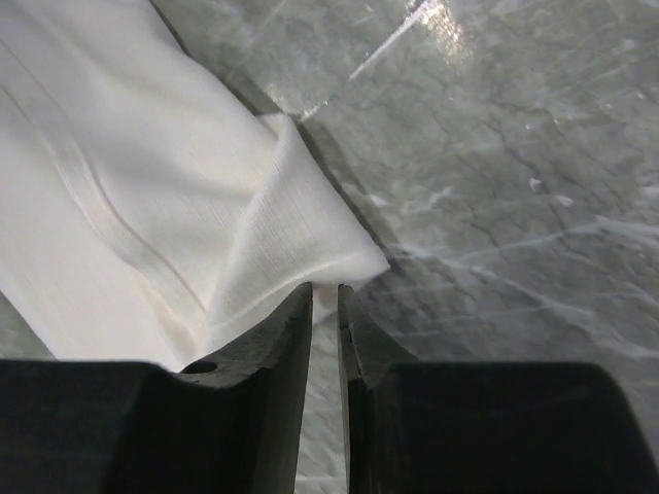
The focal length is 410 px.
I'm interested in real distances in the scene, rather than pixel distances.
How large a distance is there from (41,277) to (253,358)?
20.4 centimetres

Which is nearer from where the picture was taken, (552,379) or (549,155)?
(552,379)

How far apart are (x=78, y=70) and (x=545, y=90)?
183 mm

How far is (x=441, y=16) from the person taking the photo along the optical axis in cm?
13.1

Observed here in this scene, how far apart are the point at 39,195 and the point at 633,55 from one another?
257mm

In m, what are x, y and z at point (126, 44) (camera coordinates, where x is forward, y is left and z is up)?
(0.159, 0.084, 0.080)

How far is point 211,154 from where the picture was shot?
16.2 centimetres

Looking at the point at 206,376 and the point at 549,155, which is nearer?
the point at 206,376

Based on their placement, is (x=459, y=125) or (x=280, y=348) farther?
(x=459, y=125)

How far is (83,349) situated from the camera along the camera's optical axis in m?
0.225

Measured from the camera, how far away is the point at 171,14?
15.8cm

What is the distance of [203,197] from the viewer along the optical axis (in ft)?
0.545

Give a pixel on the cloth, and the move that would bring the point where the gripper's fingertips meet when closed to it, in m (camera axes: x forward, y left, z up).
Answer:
[155,206], offset (0.024, 0.073, 0.035)

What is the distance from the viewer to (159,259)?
178 millimetres

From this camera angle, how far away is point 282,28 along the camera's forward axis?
147 mm

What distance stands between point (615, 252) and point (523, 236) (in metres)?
0.029

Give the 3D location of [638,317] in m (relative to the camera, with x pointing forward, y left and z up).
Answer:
(0.138, -0.104, -0.025)

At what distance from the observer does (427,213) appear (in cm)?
15.0
